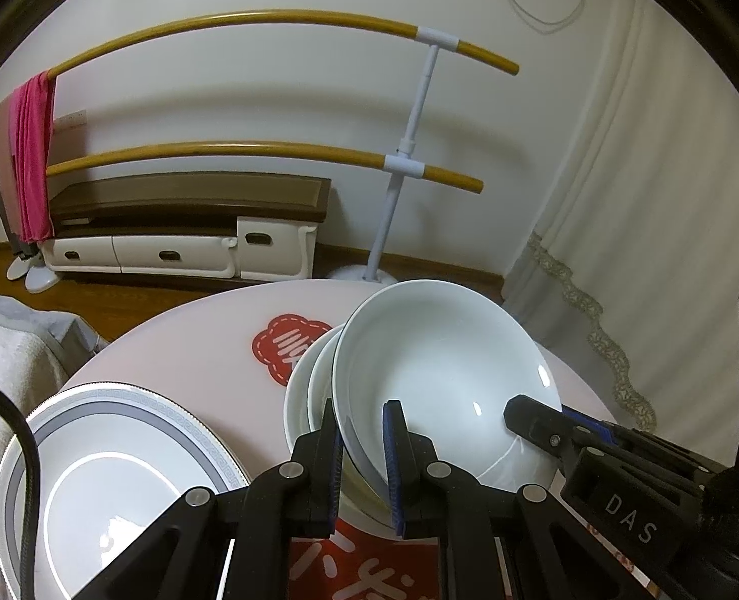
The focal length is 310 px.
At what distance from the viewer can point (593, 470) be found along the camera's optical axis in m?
0.074

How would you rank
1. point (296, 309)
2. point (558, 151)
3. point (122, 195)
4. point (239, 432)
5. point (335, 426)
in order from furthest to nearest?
point (558, 151), point (122, 195), point (296, 309), point (239, 432), point (335, 426)

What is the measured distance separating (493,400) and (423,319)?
59 mm

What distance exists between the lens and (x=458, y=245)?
1506mm

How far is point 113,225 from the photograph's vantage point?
3.138 feet

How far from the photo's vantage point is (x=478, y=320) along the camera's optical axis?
0.157m

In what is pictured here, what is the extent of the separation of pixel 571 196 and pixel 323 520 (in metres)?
1.296

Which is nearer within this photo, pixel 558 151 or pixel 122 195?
pixel 122 195

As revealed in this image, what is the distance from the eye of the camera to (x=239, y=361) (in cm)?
22.9

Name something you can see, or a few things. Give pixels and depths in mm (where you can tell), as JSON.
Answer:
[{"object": "drying rack", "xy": [411, 170], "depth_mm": 898}, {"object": "deep white bowl", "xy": [436, 361], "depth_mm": 163}, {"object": "curtain", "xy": [637, 230]}, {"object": "grey-banded plate", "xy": [109, 462]}, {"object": "low cabinet", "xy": [184, 230], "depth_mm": 1012}]

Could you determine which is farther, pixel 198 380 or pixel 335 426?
pixel 198 380

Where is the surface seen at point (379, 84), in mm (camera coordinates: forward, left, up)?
(981, -39, 819)

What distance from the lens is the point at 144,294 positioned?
1.146 meters

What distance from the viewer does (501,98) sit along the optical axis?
1.006 meters

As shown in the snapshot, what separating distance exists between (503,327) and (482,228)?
4.647ft

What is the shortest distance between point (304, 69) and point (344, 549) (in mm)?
1297

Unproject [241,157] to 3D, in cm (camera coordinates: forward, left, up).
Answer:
(113.9, 53.1, 60.8)

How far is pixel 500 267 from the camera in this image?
1.584 m
